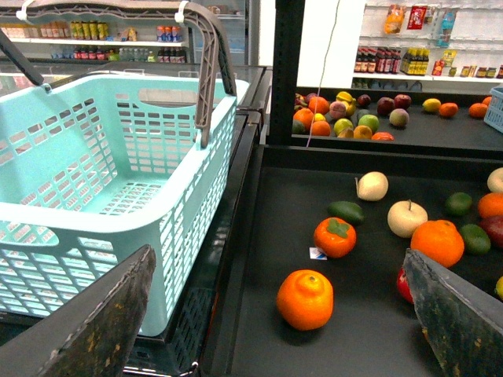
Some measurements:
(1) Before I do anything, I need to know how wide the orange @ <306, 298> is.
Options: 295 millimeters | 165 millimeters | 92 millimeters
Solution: 92 millimeters
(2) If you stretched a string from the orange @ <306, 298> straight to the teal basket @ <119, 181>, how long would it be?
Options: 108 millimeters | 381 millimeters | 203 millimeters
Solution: 381 millimeters
